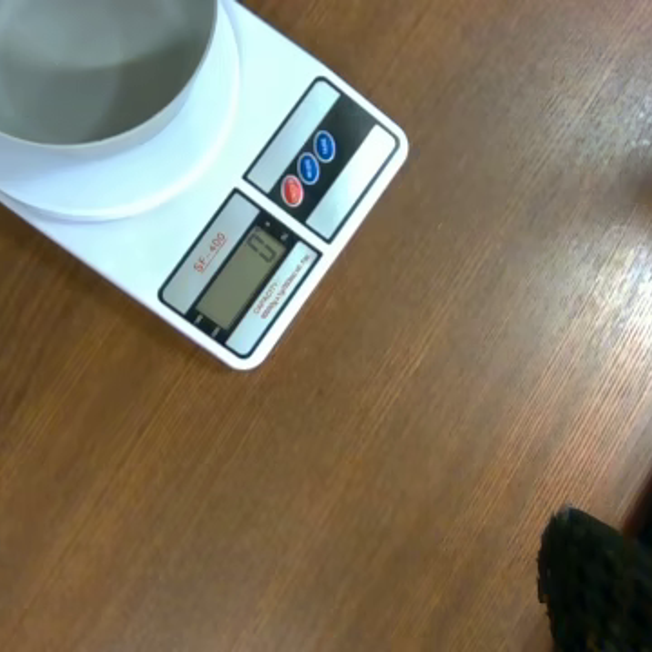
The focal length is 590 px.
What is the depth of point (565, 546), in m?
0.09
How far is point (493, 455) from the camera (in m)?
0.32
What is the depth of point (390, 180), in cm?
31.0
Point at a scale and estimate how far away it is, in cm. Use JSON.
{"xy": [212, 216], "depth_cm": 29.3}
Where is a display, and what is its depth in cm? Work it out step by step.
Pixel: (258, 256)
Edge pixels: (212, 319), (271, 236)
Apparent size = √((271 - 212)² + (319 - 236)²) = 102 px
True size ≈ 5.1 cm
Depth = focal length × true size / apparent size = 590 × 5.1 / 102 = 29.5 cm
